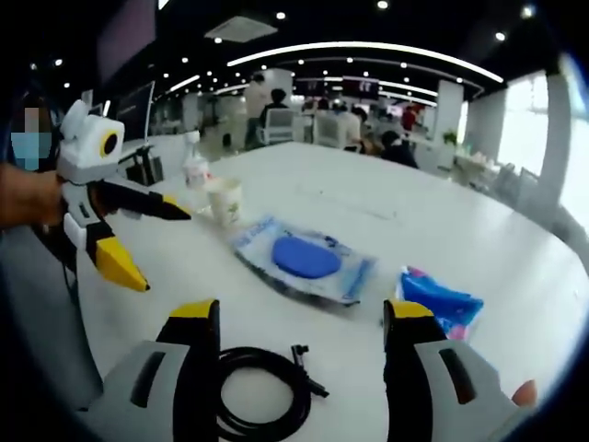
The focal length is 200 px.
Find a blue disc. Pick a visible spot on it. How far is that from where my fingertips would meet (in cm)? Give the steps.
Where the fingertips would meet: pixel (314, 296), depth ≈ 12.8 cm
Blue disc: pixel (297, 257), depth ≈ 28.0 cm
Ahead = object depth - fingertip depth = 28.0 - 12.8 = 15.2 cm
Right of the fingertips ≈ -1.2 cm
Down from the fingertips ≈ 0.3 cm
Distance = sqrt(ahead^2 + right^2 + down^2) = sqrt(15.2^2 + (-1.2)^2 + 0.3^2) = 15.3 cm
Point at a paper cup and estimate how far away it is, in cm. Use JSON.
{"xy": [225, 197], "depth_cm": 31.7}
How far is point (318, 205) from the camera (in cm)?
44.4
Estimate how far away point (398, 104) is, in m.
4.097
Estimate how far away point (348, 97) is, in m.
2.704
